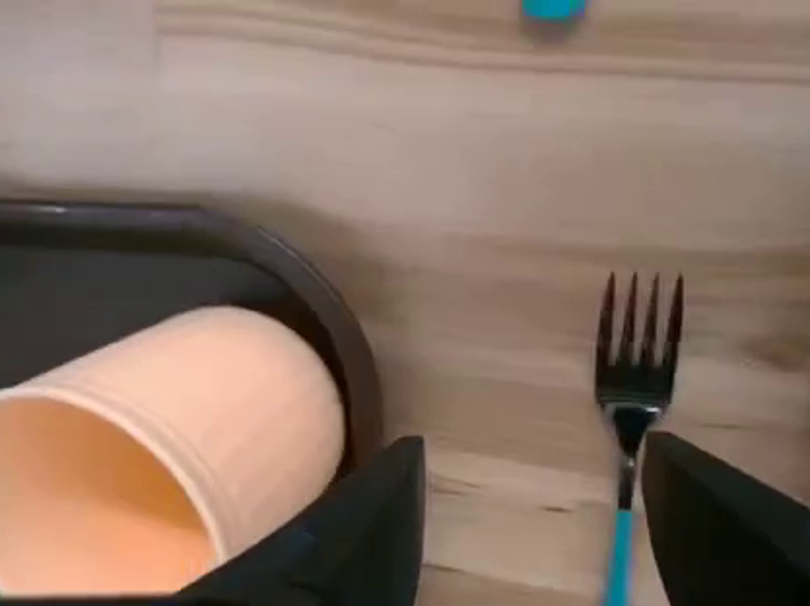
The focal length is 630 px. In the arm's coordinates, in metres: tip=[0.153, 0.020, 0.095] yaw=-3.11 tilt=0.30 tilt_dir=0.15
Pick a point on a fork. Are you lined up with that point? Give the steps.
Fork: at (634, 416)
Where the gripper would land: (604, 282)
Error right in the picture: about 0.015 m
Error up in the picture: about -0.043 m
Picture right, in the arm's axes = (cos(yaw), sin(yaw)) = (cos(-3.11), sin(-3.11)) = (-1.000, -0.032)
Picture up, in the arm's axes = (-sin(yaw), cos(yaw)) = (0.032, -1.000)
Move = error right * picture right + error up * picture up = 0.015 * (-1.000, -0.032) + (-0.043) * (0.032, -1.000) = (-0.016, 0.043) m
Target = tip + move = (0.153, 0.020) + (-0.016, 0.043) = (0.137, 0.063) m
Length of the move = sqrt((-0.016)^2 + 0.043^2) = 0.046 m
Lined up (within 0.02 m)? 0.046 >= 0.02, so no
